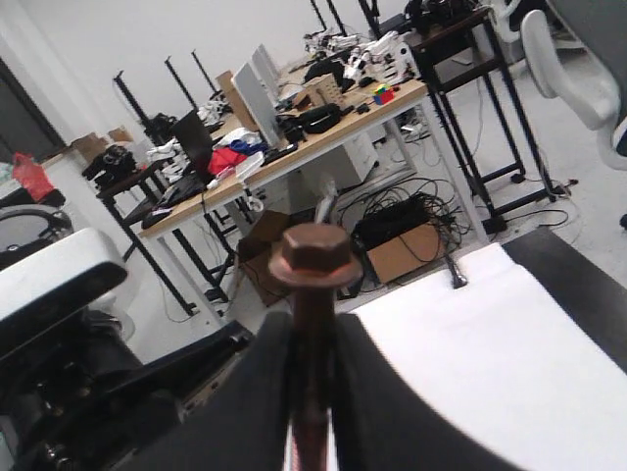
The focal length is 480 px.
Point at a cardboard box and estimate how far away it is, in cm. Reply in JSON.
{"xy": [416, 247], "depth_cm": 202.0}
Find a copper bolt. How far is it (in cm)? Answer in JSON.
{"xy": [314, 262], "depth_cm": 10.1}
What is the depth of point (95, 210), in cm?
380.6
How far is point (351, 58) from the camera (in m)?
2.066
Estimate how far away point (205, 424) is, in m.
0.071
